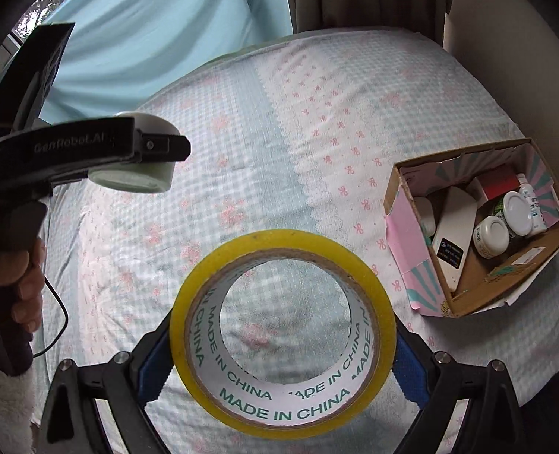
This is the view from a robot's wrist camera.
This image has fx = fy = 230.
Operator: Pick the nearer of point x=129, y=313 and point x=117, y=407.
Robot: point x=117, y=407
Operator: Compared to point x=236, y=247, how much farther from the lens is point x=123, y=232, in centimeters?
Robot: 32.0 cm
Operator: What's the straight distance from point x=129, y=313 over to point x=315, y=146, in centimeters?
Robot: 44.6 cm
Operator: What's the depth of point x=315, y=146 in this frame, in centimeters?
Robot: 36.0 cm
